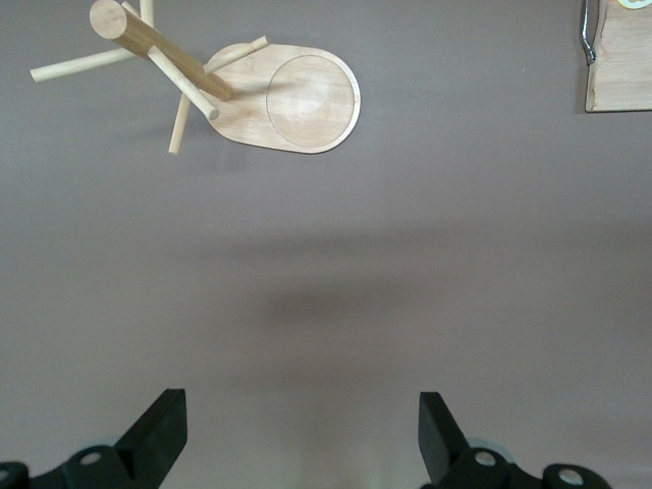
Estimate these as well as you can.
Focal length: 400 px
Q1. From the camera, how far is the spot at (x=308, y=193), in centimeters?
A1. Roughly 56.3 centimeters from the viewpoint.

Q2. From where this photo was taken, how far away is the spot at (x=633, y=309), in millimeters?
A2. About 603 millimeters from the camera.

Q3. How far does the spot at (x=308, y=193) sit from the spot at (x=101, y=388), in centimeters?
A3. roughly 46.3 centimeters

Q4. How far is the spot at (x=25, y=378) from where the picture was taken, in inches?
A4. The spot at (x=25, y=378) sits about 24.8 inches away.

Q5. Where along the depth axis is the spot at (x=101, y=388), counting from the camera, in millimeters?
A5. Looks like 635 millimeters.

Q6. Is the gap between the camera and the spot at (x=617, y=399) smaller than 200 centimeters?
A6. Yes

